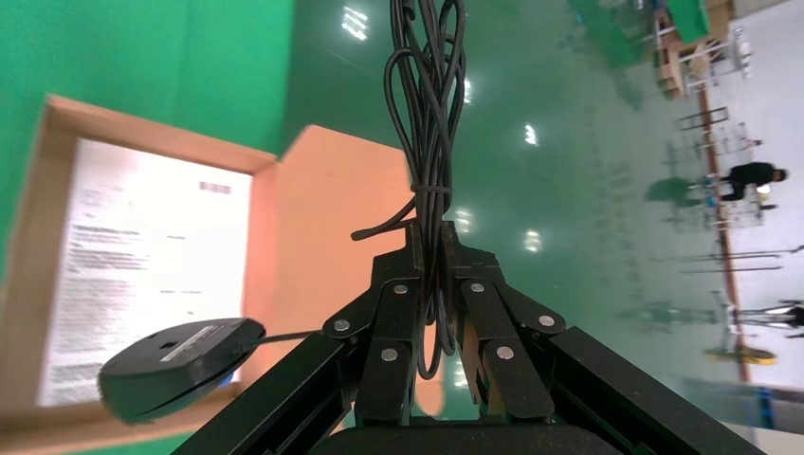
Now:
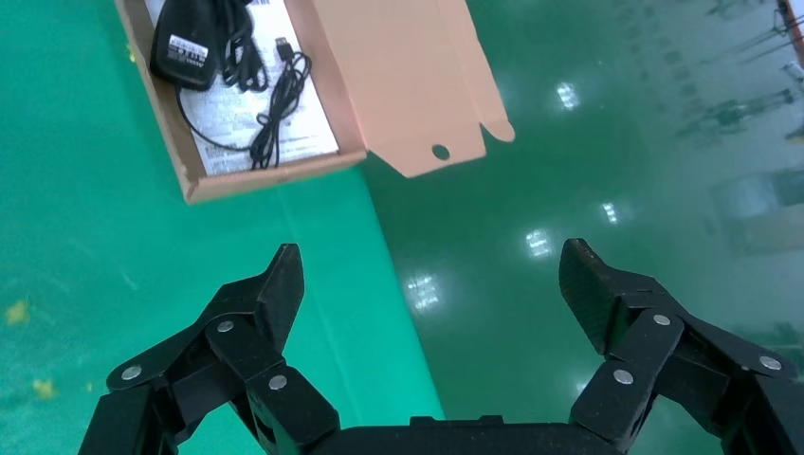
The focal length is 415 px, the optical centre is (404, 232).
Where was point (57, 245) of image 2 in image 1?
out of view
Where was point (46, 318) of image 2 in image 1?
out of view
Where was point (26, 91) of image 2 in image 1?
out of view
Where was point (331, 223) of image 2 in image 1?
out of view
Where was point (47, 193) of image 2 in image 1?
out of view
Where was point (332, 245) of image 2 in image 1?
out of view
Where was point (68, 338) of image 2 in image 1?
out of view
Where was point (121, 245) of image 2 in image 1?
out of view
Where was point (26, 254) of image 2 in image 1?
out of view
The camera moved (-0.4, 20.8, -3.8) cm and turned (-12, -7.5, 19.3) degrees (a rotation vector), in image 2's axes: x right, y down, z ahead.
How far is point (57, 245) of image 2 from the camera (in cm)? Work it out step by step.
Match in image 1: out of view, so can't triangulate
Depth ~ 32.1 cm
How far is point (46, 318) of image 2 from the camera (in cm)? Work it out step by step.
Match in image 1: out of view, so can't triangulate
Depth ~ 31.0 cm
